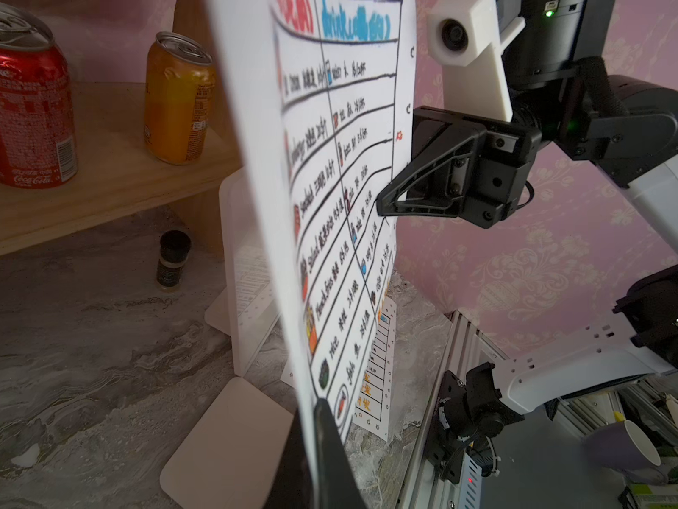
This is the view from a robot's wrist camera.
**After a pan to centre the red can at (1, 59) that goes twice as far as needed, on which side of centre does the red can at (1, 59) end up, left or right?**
Right.

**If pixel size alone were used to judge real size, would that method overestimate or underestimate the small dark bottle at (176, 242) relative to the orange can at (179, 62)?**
Underestimate.

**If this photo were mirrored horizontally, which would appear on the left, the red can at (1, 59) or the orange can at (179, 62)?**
The orange can.

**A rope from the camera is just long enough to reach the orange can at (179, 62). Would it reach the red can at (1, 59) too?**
Yes.

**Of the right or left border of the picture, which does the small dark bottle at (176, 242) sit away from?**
Right.

